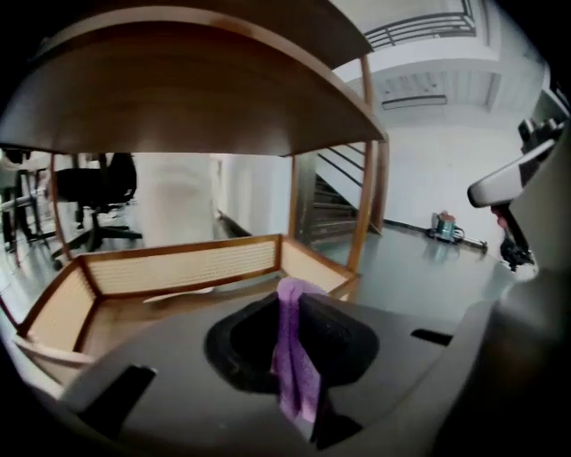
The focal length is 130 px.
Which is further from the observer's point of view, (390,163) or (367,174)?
(390,163)

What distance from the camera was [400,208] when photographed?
6.862 feet

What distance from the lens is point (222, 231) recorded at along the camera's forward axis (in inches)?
42.18

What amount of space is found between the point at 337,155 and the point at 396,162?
1285mm

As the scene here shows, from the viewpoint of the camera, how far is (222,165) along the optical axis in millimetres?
1346

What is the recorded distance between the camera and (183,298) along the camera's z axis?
0.30m

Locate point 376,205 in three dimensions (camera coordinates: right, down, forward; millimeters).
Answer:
(1038, -263, 1381)

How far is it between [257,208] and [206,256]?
372mm

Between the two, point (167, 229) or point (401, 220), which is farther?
point (401, 220)

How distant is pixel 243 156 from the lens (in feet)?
2.54

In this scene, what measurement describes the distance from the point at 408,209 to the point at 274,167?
8.934 feet

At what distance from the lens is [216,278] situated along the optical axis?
36.4 centimetres

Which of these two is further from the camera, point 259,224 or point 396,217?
point 396,217

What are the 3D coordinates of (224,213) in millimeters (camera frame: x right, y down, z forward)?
(-695, -164, 1428)

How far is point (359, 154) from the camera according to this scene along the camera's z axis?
2.45m

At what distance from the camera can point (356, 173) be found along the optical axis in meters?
2.53

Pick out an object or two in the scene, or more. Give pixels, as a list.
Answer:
- purple cloth (293, 357)

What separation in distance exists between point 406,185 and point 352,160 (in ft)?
4.03
